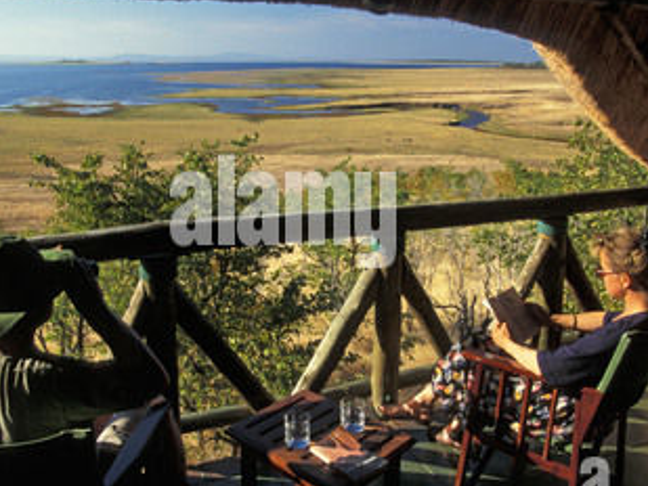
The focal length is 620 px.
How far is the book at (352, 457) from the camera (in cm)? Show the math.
Edge pixels: (309, 448), (386, 462)
Real size ≈ 25.7 cm
Size in the image = √((386 - 309)² + (462 - 448)²) = 78 px
Distance = focal length × real size / size in the image = 620 × 25.7 / 78 = 204.3 cm
